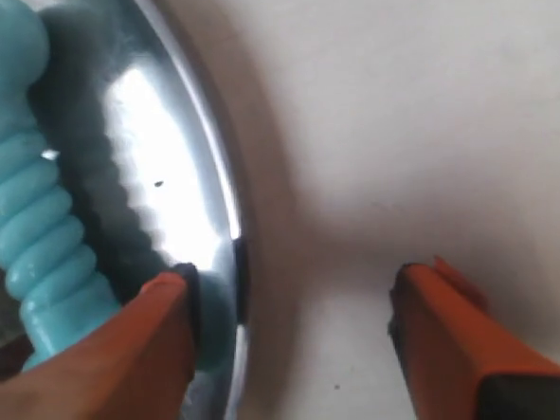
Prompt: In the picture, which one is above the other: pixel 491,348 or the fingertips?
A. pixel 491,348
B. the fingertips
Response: B. the fingertips

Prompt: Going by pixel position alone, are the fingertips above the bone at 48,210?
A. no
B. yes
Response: A. no

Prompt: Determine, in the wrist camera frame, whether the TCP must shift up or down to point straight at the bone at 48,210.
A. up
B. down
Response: A. up

